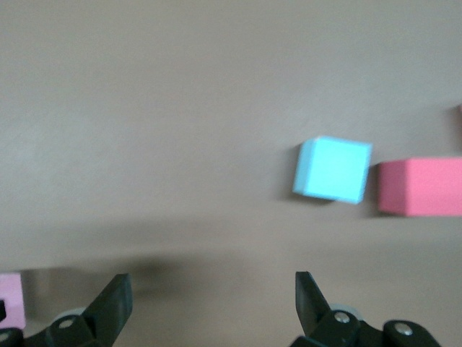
### For a vector drawn from the pink block located at (416, 186) to the light blue block located at (333, 168) in image coordinates, does its horizontal component point left or right?
left

### Shifting the light blue block located at (333, 168) which way, right or left in the camera view, would widen the horizontal gap between it and the pink block located at (416, 186)?
left

